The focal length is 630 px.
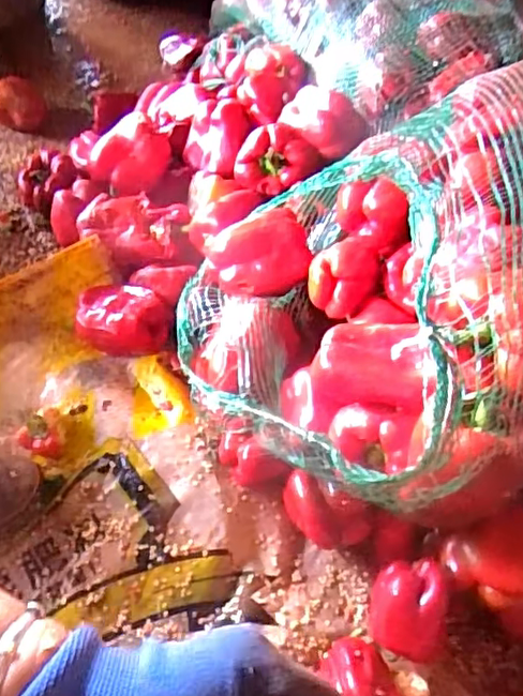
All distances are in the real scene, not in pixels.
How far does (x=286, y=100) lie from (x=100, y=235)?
0.302 m

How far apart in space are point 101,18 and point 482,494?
1.278 metres

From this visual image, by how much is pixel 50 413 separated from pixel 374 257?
0.397 m

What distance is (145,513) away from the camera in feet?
2.159

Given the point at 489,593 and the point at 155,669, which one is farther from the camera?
the point at 489,593

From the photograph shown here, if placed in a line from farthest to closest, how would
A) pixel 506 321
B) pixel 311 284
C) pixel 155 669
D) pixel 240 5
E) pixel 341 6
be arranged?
pixel 240 5 > pixel 341 6 > pixel 311 284 > pixel 506 321 > pixel 155 669

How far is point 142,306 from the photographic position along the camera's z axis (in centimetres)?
73.9

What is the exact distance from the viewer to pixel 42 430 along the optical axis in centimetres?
68.1

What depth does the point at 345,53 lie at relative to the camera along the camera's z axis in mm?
862

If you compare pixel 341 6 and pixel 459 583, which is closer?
pixel 459 583

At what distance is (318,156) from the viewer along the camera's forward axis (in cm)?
79.9

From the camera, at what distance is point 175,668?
0.853 feet

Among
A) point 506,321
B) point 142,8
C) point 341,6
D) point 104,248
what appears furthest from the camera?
point 142,8

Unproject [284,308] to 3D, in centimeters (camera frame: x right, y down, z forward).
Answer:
(2.4, -4.3, 68.7)

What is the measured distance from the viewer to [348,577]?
65.4 centimetres

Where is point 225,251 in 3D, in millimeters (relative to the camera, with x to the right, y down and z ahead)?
(-40, -107, 694)

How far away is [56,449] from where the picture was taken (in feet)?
2.251

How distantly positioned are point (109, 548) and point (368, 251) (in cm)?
39.8

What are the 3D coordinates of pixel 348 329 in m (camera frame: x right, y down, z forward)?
(0.081, -0.018, 0.593)

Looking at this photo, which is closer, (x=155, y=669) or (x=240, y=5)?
(x=155, y=669)

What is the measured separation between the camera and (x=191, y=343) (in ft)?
2.281

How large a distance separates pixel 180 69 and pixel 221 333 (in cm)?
70.4

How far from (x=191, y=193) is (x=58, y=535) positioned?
45.9cm
